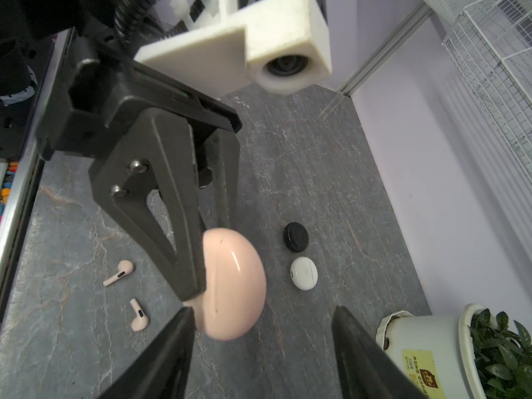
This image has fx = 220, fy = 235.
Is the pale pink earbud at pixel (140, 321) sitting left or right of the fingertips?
Left
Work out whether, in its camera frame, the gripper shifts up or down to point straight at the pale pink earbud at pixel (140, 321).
Down
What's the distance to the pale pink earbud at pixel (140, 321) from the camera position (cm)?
Roughly 25.3 cm
